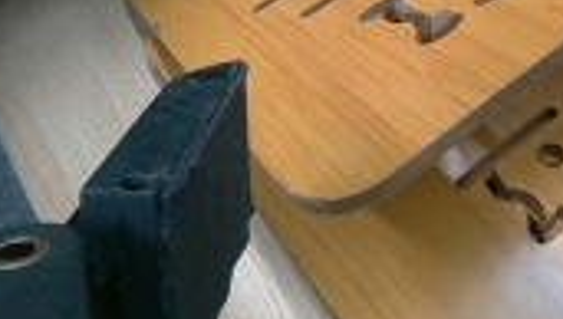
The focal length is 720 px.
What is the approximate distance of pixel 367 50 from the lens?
141 mm

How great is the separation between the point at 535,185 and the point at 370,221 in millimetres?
35

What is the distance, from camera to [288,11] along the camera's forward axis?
16.6 cm

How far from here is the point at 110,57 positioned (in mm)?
214

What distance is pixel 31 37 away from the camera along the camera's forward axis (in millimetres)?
229

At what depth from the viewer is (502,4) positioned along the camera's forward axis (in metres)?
0.133

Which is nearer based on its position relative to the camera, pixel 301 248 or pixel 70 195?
pixel 301 248

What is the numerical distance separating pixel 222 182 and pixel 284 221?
0.073 metres

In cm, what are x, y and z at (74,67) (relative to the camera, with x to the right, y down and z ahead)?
(-6.0, -2.7, 21.6)

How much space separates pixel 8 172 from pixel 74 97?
0.907 meters

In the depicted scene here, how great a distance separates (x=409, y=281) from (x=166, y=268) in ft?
0.263

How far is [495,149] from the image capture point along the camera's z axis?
0.495 feet

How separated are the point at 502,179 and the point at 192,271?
0.290 feet

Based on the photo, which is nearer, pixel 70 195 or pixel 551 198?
pixel 551 198

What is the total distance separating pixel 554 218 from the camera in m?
0.141

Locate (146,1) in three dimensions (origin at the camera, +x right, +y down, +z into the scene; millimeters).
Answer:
(-37, -45, 204)

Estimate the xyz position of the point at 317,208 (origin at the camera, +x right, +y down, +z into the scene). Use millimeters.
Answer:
(6, 8, 115)

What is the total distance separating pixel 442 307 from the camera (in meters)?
0.138

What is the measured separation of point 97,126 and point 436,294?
10.6cm

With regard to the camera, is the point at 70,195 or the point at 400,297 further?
the point at 70,195

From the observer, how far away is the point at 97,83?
8.25 inches
